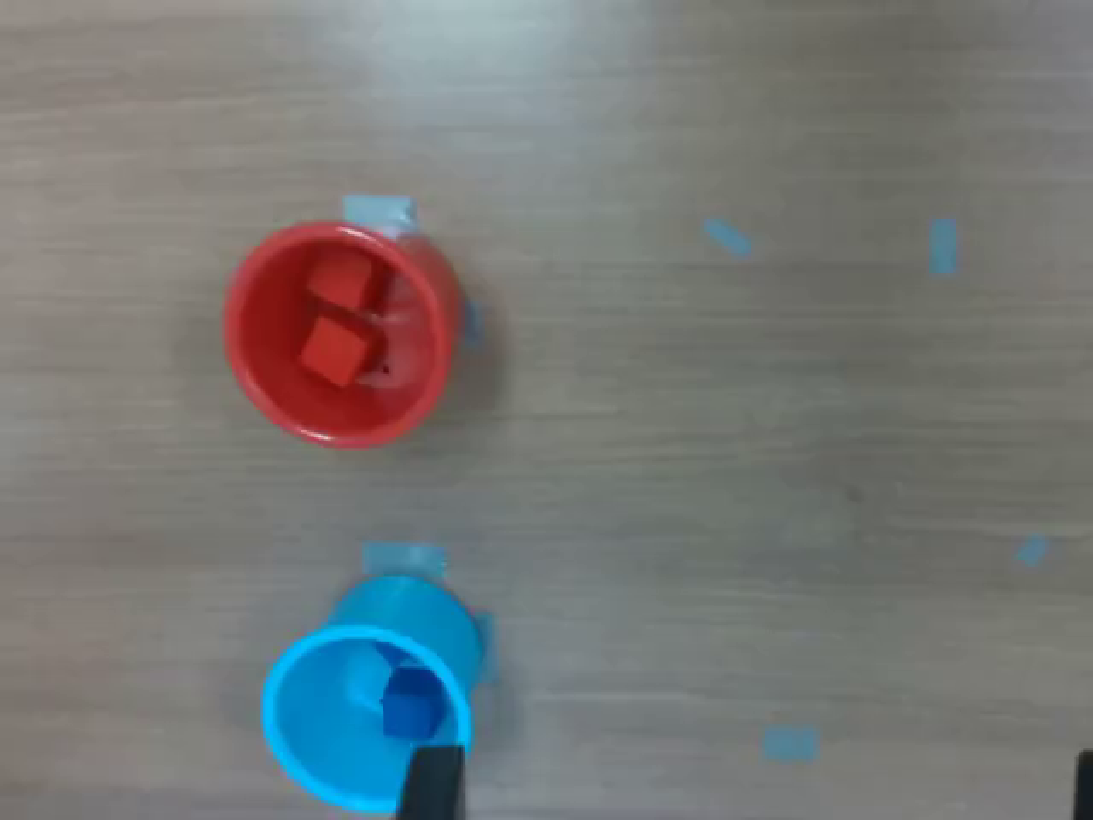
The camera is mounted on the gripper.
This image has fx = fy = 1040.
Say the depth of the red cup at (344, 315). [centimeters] 48.5 centimeters or so.
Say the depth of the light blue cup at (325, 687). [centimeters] 54.8 centimeters or so.
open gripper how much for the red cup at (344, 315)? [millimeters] Somewhere near 96 millimeters.
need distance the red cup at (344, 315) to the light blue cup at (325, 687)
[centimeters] approx 20.0 centimeters
